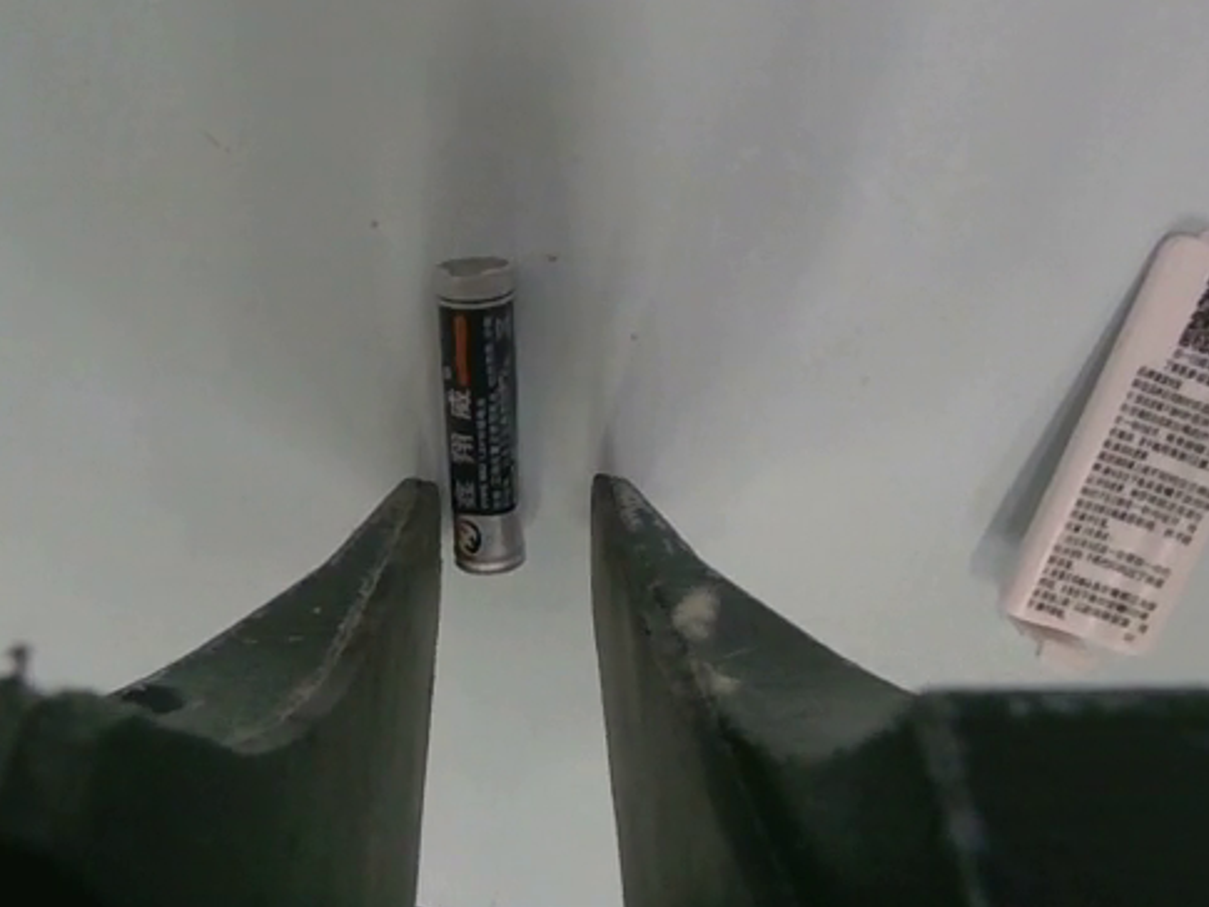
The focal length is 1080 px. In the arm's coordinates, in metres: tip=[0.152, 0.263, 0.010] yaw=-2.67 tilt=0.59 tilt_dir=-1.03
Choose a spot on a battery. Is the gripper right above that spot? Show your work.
Battery: pixel (477, 350)
Where the gripper would land: (515, 504)
Gap right in the image ≈ -0.005 m
Gap up in the image ≈ 0.024 m
Image right, in the arm's axes = (cos(yaw), sin(yaw)) = (cos(-2.67), sin(-2.67)) = (-0.891, -0.454)
Image up, in the arm's axes = (-sin(yaw), cos(yaw)) = (0.454, -0.891)
Move = gap right · image right + gap up · image up = -0.005 · (-0.891, -0.454) + 0.024 · (0.454, -0.891) = (0.015, -0.019) m
Target = tip + move = (0.152, 0.263) + (0.015, -0.019) = (0.167, 0.244) m
Length of the move = √(0.015² + (-0.019)²) = 0.024 m
Lined up (within 0.02 m)? 0.024 ≥ 0.02, so no
